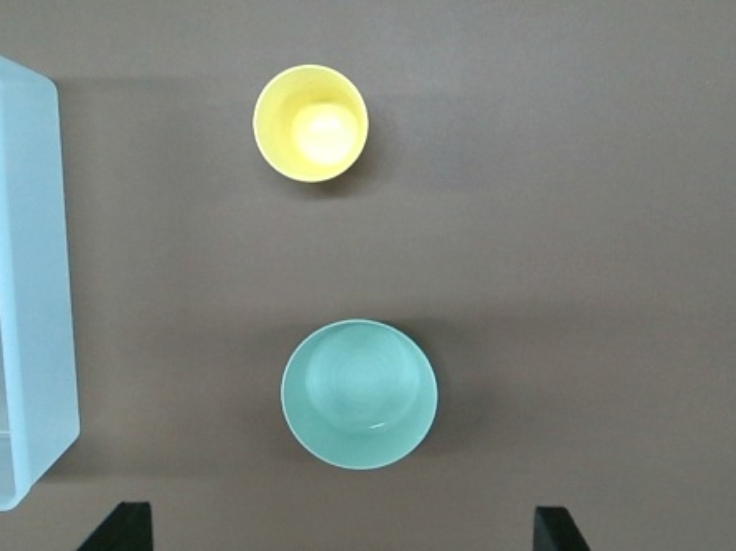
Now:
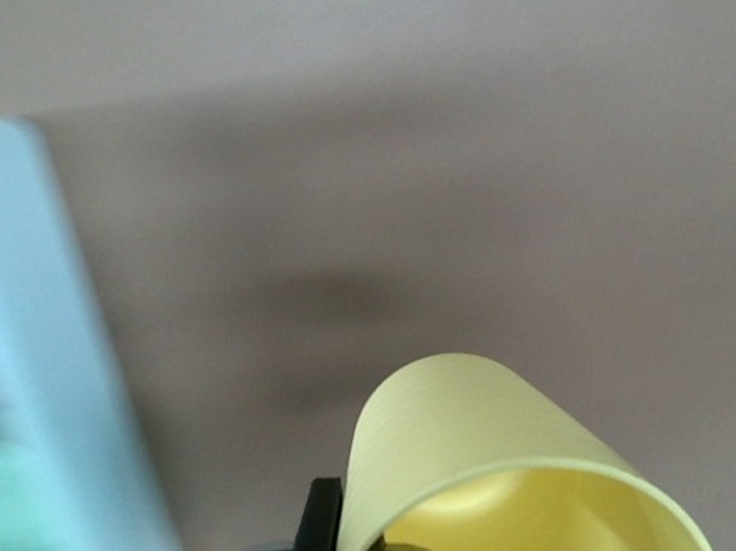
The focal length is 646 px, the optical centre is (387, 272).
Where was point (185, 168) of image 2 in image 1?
[149, 119]
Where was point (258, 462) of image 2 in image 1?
[163, 335]
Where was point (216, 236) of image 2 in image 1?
[161, 165]
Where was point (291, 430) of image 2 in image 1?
[189, 313]
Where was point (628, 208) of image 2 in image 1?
[428, 182]
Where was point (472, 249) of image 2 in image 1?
[323, 197]
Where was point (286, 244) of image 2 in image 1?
[204, 176]
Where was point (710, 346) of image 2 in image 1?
[488, 293]
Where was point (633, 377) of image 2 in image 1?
[433, 310]
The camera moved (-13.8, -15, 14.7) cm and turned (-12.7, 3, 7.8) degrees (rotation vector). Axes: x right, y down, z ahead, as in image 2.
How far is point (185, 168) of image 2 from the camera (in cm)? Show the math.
Same point in image 1: (149, 119)
Lens distortion: small
With the camera's turn undone = (149, 119) rotated by (12.7, -3, -7.8) degrees = (58, -7)
Parallax in y = -7 - 168 = -175 px
Pixels from centre = -7 - 272 = -279 px
Depth = (focal length * move down - pixels from centre * move ahead) / parallax = (646 * (-15) - (-279) * 14.7) / (-175) = (-9690 - (-4101.3)) / (-175) = -5588.7 / (-175) = 31.9 cm
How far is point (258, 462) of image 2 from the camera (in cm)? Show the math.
Same point in image 1: (163, 335)
Lens distortion: small
With the camera's turn undone = (163, 335) rotated by (12.7, -3, -7.8) degrees = (126, 224)
Parallax in y = 224 - 462 = -238 px
Pixels from centre = 224 - 272 = -48 px
Depth = (focal length * move down - pixels from centre * move ahead) / parallax = (646 * (-15) - (-48) * 14.7) / (-238) = (-9690 - (-705.6)) / (-238) = -8984.4 / (-238) = 37.7 cm
